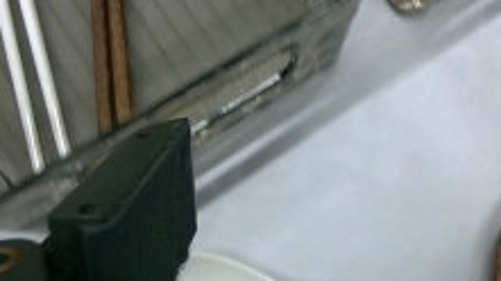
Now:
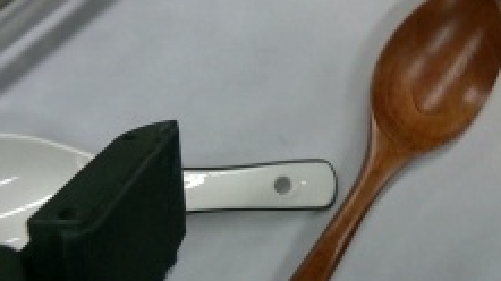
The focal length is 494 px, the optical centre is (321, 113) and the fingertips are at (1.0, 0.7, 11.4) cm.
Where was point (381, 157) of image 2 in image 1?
out of view
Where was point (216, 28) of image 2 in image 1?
[373, 179]
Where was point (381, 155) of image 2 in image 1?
out of view
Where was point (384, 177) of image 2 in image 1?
out of view
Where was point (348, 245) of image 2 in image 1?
out of view
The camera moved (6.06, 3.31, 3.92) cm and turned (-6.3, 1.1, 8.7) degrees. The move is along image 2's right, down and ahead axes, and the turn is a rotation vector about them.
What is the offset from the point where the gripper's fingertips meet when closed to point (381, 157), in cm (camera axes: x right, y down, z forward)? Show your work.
In image 1: out of view, so can't triangulate
Depth by eye ≈ 17.1 cm
Right of the camera = (x - centre x) × depth / focal length = (381 - 321) × 17.1 / 494 = 2.1 cm
Down from the camera = (y - centre y) × depth / focal length = (157 - 113) × 17.1 / 494 = 1.5 cm
Offset = (right, down, depth) - fingertips = (2.1, 1.5, 17.1) - (1.0, 0.7, 11.4) = (1.1, 0.8, 5.7) cm
Would the fingertips close on that exact spot? no
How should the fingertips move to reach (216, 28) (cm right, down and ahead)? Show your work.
In image 1: (373, 179)
Lens distortion: small
Corrected for the turn = (373, 179) rotated by (6.3, -1.1, -8.7) degrees = (368, 117)
Disparity in x = 368 - 216 = 152 px
Pixels from centre = 368 - 321 = 47 px
Depth = (focal length × move right - pixels from centre × move ahead) / disparity = (494 × 6.06 - 47 × 3.92) / 152 = (2993.64 - 184.24) / 152 = 2809.4 / 152 = 18.5 cm
Right of the camera = (x - centre x) × depth / focal length = (216 - 321) × 18.5 / 494 = -3.9 cm
Down from the camera = (y - centre y) × depth / focal length = (28 - 113) × 18.5 / 494 = -3.2 cm
Offset = (right, down, depth) - fingertips = (-3.9, -3.2, 18.5) - (1.0, 0.7, 11.4) = (-4.9, -3.9, 7.1) cm
Would the fingertips close on that exact spot? no
